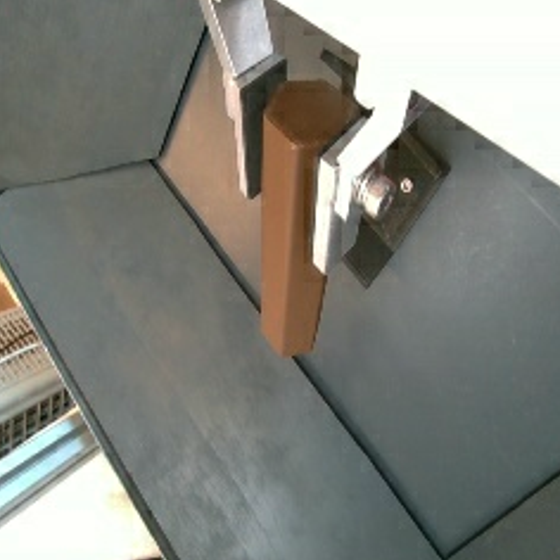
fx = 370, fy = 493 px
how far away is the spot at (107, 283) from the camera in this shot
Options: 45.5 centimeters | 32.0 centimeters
45.5 centimeters
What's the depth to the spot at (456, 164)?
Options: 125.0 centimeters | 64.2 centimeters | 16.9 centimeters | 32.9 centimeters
32.9 centimeters
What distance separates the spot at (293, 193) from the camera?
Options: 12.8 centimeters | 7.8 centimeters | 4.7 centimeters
12.8 centimeters
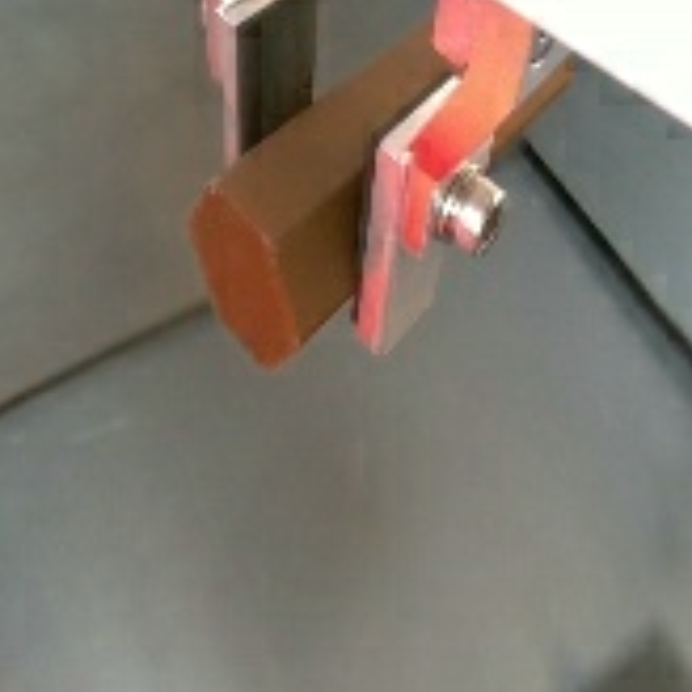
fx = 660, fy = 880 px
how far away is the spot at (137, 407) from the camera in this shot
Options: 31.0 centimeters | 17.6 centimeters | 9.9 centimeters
31.0 centimeters
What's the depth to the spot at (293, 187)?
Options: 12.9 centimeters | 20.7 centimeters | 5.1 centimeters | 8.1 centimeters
12.9 centimeters
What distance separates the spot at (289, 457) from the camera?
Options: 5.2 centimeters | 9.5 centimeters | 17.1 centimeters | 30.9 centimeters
30.9 centimeters
